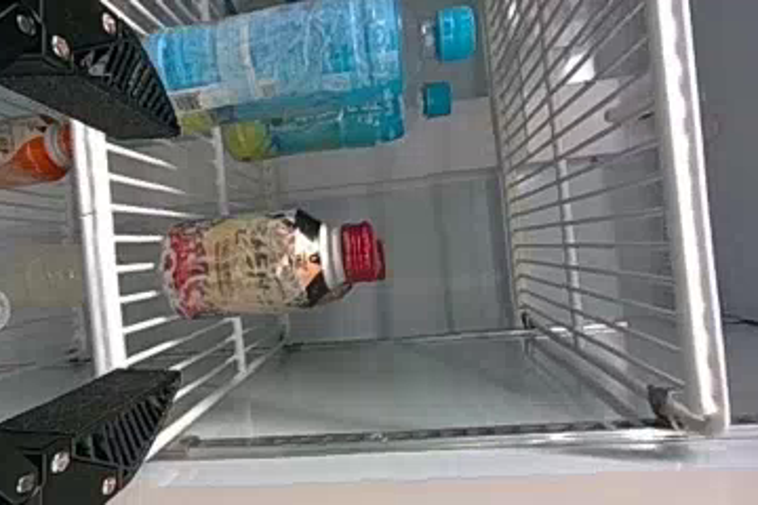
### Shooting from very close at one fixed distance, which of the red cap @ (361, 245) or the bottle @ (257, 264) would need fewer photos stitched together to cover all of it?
the red cap

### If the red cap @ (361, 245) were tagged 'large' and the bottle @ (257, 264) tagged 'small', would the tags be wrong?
yes

